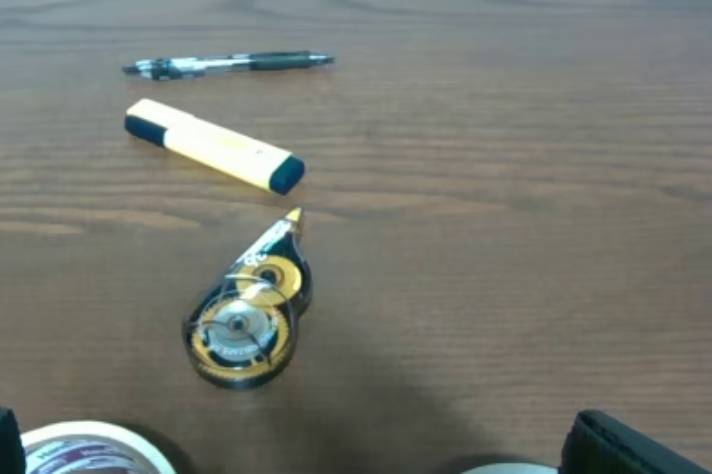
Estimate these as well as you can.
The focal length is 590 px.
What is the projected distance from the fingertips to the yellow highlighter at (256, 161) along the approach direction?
Estimated 0.231 metres.
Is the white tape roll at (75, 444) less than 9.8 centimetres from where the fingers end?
nope
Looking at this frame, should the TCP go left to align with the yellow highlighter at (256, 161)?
yep
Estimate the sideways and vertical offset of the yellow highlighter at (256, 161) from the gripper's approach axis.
You'd move 0.017 metres left and 0.033 metres down.
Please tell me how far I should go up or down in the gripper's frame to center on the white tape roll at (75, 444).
Move 0.087 metres down.
